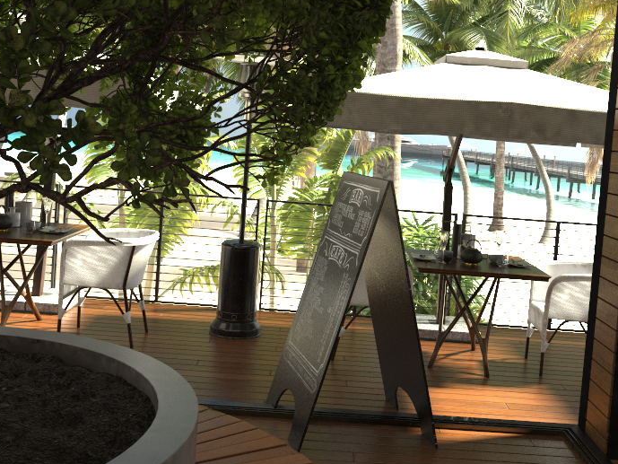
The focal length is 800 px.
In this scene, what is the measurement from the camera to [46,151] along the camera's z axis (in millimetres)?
1096

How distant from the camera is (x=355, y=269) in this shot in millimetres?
4040

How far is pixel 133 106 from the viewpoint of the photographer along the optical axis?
1.17m

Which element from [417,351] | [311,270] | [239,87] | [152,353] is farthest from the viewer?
[152,353]

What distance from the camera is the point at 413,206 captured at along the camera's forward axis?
4908 cm

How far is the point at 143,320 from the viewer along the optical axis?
614 centimetres

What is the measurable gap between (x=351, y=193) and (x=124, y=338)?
239cm

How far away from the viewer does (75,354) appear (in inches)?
105

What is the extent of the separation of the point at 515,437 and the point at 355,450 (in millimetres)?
968

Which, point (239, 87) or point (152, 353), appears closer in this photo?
point (239, 87)

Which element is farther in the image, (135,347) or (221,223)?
(221,223)

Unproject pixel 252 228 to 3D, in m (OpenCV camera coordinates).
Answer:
(-0.89, -0.06, 12.59)

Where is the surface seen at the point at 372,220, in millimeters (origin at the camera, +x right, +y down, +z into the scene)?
(323, -60, 4018)

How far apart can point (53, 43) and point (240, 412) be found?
2.39 metres

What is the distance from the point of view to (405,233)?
11.7 meters

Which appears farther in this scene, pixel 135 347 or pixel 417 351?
pixel 135 347

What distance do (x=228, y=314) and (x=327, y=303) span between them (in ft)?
6.70

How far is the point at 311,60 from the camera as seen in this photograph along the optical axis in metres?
1.45

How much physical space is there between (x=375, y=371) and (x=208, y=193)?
5.62 meters

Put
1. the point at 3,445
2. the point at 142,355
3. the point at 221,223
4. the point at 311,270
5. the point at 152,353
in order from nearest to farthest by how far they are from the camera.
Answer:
the point at 3,445, the point at 142,355, the point at 311,270, the point at 152,353, the point at 221,223

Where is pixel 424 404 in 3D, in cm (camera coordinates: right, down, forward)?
(62, 91, 426)

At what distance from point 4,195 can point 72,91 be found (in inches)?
11.2

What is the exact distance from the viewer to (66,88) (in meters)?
1.83
